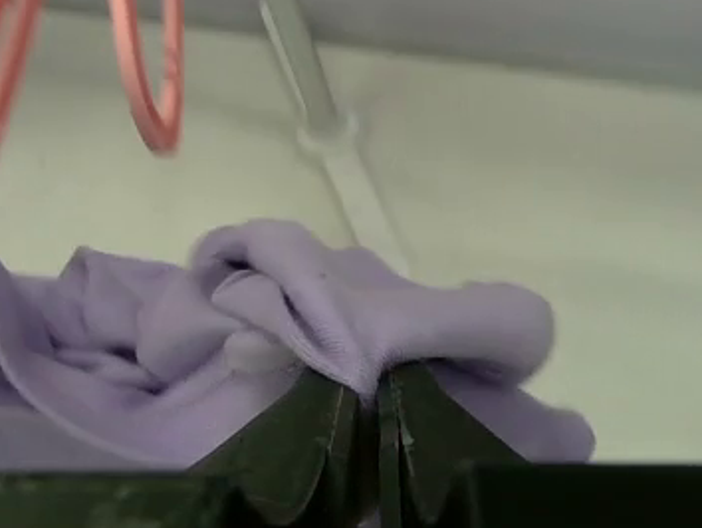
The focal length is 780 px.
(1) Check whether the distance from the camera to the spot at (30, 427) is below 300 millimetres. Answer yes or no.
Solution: Yes
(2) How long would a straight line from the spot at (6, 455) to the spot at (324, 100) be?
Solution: 484 millimetres
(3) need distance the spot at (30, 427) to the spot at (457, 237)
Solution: 485 millimetres
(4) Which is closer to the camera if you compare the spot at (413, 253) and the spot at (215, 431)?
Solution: The spot at (215, 431)
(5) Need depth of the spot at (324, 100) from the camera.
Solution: 644 millimetres
